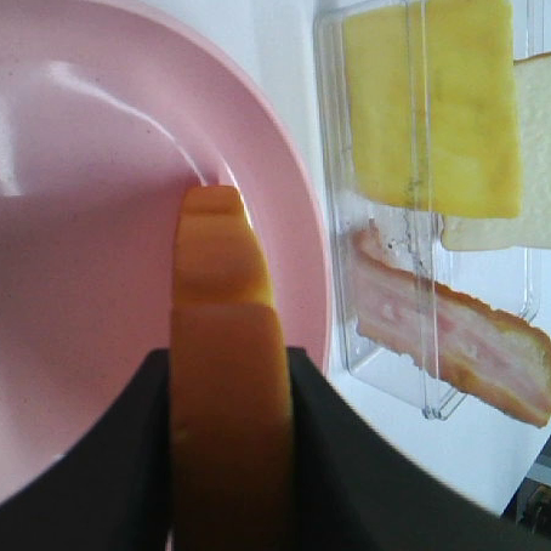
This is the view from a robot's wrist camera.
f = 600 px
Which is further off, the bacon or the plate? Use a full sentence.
Seen from the camera, of the bacon and the plate the further one is the bacon.
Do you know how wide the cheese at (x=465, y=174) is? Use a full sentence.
To grasp the cheese at (x=465, y=174), the gripper must open about 68 mm.
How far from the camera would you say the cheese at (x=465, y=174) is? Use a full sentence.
The camera sees the cheese at (x=465, y=174) at a depth of 227 mm.
